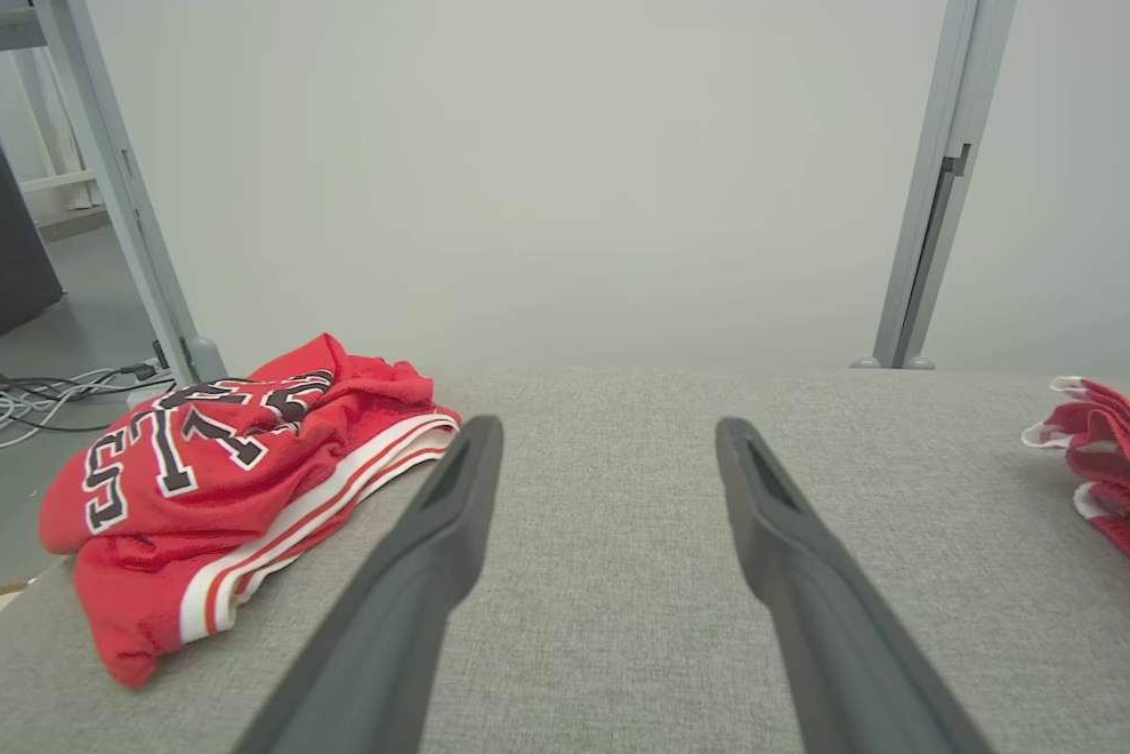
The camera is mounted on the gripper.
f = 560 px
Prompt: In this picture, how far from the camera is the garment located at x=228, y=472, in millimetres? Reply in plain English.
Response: The distance between the lens and the garment located at x=228, y=472 is 238 mm.

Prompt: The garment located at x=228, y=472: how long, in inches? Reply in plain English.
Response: Taking its longest dimension, the garment located at x=228, y=472 measures about 8.2 in.

